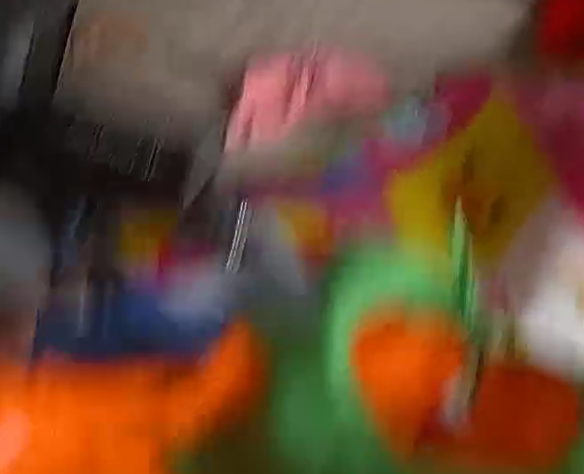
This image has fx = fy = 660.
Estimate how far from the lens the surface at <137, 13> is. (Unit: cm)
Somewhere near 186.9 centimetres.
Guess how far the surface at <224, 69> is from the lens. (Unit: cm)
Estimated at 157.3 centimetres.
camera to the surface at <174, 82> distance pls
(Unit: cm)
It's roughly 145.9 centimetres from the lens.
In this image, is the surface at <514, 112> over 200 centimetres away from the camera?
No
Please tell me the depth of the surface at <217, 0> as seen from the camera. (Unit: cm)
Roughly 168.7 centimetres.
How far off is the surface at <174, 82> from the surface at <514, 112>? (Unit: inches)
That's roughly 36.8 inches.
